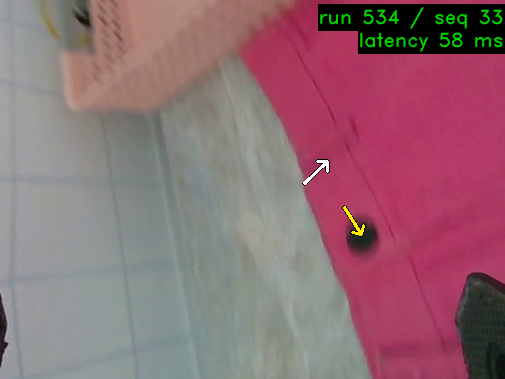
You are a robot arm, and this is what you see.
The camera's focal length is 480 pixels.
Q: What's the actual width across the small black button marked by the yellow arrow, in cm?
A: around 1.9 centimetres
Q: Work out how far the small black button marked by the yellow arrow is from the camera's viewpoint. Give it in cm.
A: around 29.4 centimetres
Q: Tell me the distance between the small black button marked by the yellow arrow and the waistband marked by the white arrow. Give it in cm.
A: around 5.4 centimetres
